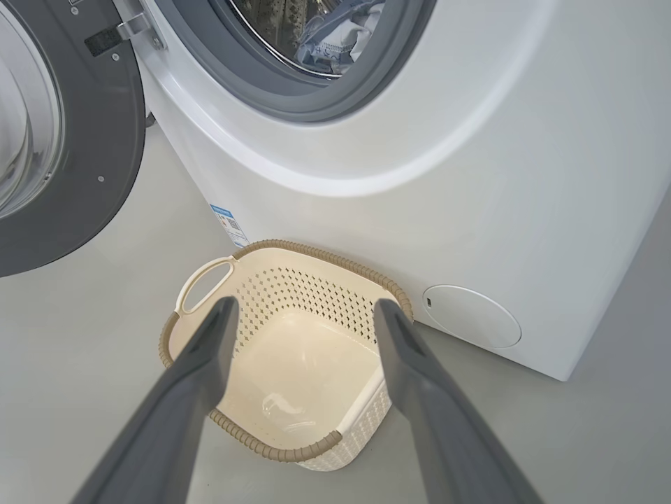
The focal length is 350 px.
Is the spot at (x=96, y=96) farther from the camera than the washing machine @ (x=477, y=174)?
Yes.

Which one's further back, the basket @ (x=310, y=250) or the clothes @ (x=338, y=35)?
The basket.

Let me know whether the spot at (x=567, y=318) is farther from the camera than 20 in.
No.

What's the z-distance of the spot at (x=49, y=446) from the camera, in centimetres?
45.5 cm.

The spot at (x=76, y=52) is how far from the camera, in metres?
0.327 m.

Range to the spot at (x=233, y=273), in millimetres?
476 mm.

